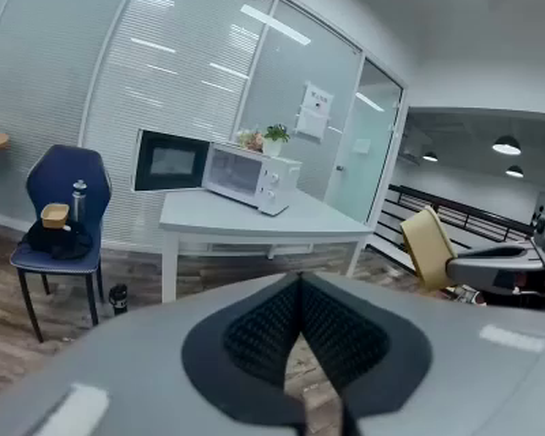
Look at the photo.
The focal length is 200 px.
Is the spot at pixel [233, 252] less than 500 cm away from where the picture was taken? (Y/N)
Y
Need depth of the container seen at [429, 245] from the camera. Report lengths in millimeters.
Around 208 mm.
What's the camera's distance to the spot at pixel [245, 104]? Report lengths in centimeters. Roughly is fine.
Approximately 149 cm.
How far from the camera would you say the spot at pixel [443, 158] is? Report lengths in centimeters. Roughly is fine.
341 cm.
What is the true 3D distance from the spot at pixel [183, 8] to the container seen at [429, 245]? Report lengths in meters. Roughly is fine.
1.92 m or so.
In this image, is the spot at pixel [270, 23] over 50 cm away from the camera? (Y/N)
Y
